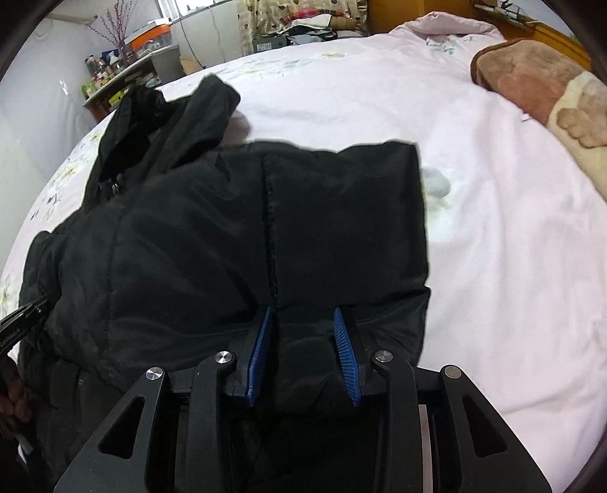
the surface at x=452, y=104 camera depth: 0.247m
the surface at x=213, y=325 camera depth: 0.101m
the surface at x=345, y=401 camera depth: 0.081m
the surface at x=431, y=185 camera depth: 0.172m
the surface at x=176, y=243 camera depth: 0.101m
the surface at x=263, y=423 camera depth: 0.081m
